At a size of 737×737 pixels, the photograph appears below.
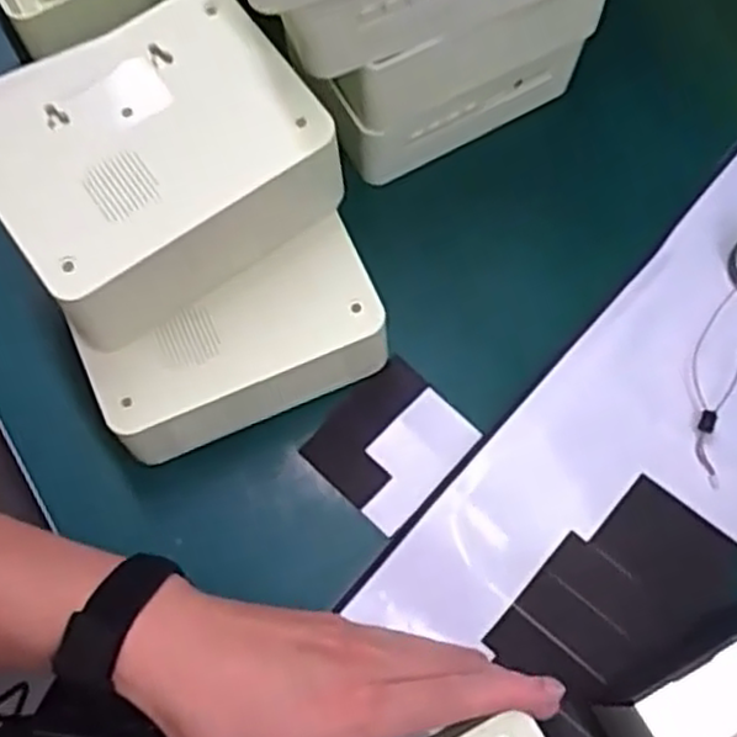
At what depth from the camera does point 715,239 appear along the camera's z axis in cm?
47.1

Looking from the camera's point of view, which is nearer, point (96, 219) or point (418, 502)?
point (96, 219)

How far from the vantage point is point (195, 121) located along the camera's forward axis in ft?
1.261

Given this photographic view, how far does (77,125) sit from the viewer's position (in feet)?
1.243

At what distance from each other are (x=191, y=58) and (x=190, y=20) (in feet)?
0.059

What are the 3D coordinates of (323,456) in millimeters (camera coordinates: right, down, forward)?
(-23, 46, 437)

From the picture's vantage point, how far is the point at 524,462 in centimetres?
42.9

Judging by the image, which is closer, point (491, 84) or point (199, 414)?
point (199, 414)

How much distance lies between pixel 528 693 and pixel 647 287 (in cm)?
23.0

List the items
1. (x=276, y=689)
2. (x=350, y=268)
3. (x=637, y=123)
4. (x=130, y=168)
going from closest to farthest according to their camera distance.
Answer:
(x=276, y=689)
(x=130, y=168)
(x=350, y=268)
(x=637, y=123)

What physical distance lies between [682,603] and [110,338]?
30.0 cm

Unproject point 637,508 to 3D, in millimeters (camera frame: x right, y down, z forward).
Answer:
(137, 72, 429)

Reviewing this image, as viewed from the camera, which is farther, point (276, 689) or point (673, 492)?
point (673, 492)

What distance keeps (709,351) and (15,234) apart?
34.0 cm

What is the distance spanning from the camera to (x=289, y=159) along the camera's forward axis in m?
0.368

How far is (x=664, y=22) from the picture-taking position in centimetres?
65.0

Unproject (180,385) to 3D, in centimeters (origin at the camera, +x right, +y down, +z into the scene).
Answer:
(-8.6, 0.9, 39.0)

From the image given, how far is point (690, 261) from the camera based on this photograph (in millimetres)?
468

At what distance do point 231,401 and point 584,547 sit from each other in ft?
0.617

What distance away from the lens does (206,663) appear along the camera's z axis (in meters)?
0.331

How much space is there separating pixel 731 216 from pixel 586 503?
0.183 meters

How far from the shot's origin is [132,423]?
38.8 cm

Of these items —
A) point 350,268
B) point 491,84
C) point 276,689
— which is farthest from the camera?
point 491,84
